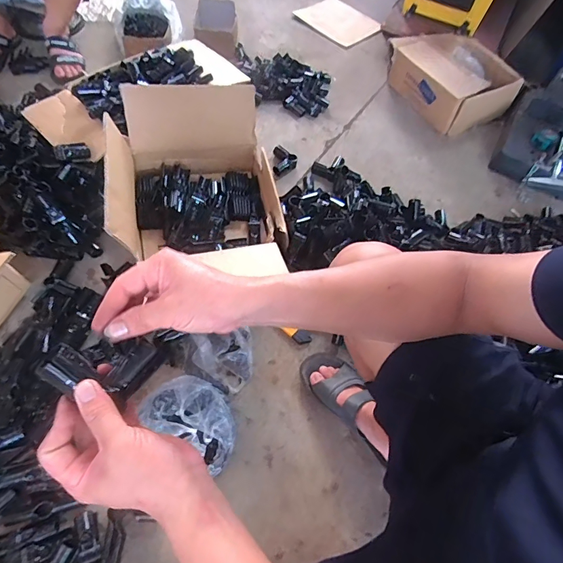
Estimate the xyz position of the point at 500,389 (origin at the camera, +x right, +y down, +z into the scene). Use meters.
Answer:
(0.276, 0.136, 0.498)

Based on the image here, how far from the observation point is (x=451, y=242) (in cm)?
103.7

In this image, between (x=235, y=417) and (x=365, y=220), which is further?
(x=365, y=220)

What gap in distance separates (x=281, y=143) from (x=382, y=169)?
12.37 inches

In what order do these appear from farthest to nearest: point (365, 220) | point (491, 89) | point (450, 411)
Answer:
point (491, 89), point (365, 220), point (450, 411)

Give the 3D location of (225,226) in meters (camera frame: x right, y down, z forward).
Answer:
(-0.136, -0.133, 0.963)

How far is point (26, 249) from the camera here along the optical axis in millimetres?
897

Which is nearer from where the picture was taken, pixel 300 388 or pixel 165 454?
pixel 165 454

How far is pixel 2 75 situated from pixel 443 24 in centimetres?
157.6

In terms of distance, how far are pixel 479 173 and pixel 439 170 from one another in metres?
0.142

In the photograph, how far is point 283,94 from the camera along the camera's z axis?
128.8 centimetres

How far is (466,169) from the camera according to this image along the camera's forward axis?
1267 millimetres

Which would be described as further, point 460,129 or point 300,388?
point 460,129

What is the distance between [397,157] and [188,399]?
942 mm

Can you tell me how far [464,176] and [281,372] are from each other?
87.3 cm

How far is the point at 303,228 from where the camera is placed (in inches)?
38.13

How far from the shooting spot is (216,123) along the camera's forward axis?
0.951m

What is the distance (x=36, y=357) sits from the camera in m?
0.782

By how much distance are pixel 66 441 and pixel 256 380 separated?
0.502 meters

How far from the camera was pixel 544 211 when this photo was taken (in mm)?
1173

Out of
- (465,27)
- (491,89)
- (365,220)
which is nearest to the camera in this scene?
(365,220)

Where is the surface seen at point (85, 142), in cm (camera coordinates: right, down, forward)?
(-48.3, -34.2, 97.5)

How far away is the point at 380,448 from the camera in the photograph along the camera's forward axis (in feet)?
2.475
